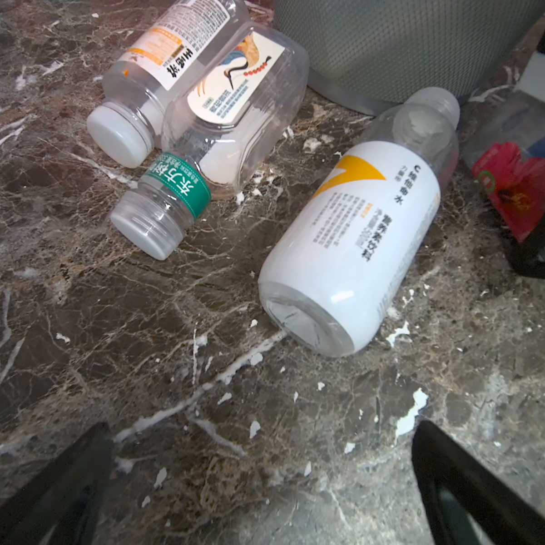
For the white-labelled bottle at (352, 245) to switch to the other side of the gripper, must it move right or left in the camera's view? left
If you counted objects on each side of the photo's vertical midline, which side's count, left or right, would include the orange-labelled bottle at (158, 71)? left
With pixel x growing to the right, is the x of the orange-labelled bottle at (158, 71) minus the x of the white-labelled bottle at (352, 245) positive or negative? negative
